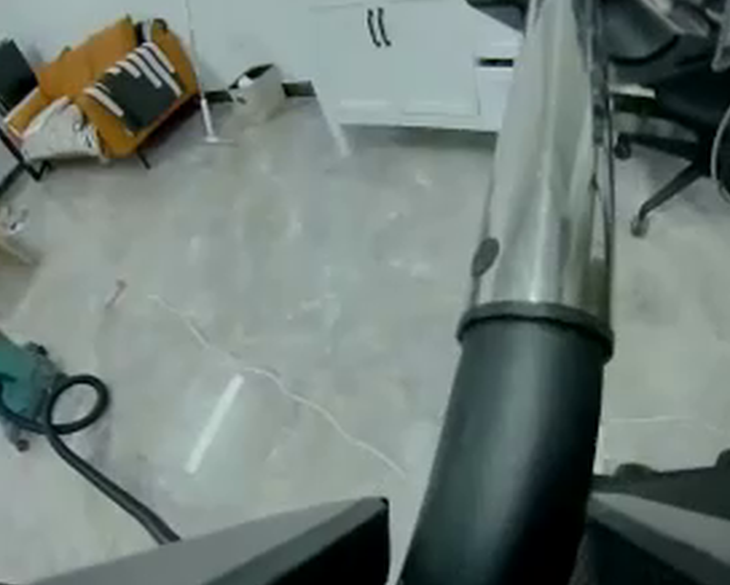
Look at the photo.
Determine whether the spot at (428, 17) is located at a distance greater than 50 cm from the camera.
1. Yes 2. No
1. Yes
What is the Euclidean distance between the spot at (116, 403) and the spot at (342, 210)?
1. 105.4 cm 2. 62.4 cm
1. 105.4 cm
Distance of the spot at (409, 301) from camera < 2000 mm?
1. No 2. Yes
2. Yes
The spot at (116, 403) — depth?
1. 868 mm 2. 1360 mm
2. 1360 mm
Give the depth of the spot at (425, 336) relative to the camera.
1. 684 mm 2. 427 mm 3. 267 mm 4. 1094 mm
4. 1094 mm
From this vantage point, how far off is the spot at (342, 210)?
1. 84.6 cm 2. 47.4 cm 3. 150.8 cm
3. 150.8 cm
